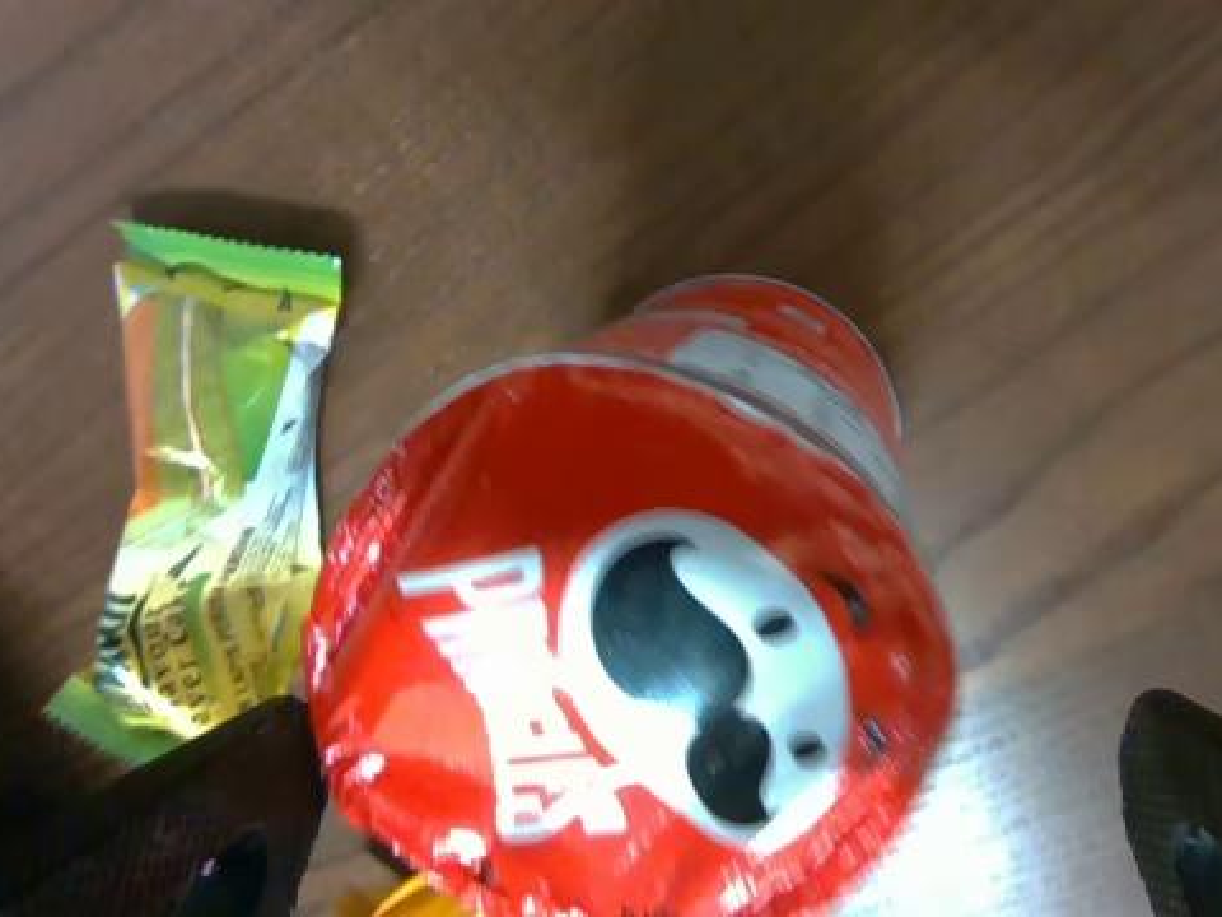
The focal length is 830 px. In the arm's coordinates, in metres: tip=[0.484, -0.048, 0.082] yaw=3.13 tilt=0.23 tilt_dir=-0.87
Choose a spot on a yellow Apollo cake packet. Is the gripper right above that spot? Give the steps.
Yellow Apollo cake packet: pixel (232, 304)
Where the gripper would land: (773, 510)
Error right in the image ≈ -0.117 m
Error up in the image ≈ 0.044 m
Image right, in the arm's axes = (cos(yaw), sin(yaw)) = (cos(3.13), sin(3.13)) = (-1.000, 0.012)
Image up, in the arm's axes = (-sin(yaw), cos(yaw)) = (-0.012, -1.000)
Move = error right × image right + error up × image up = -0.117 × (-1.000, 0.012) + 0.044 × (-0.012, -1.000) = (0.116, -0.045) m
Goal = tip + move = (0.484, -0.048) + (0.116, -0.045) = (0.600, -0.093) m
Distance to move = √(0.116² + (-0.045)²) = 0.124 m
Lined up (within 0.02 m)? 0.124 ≥ 0.02, so no
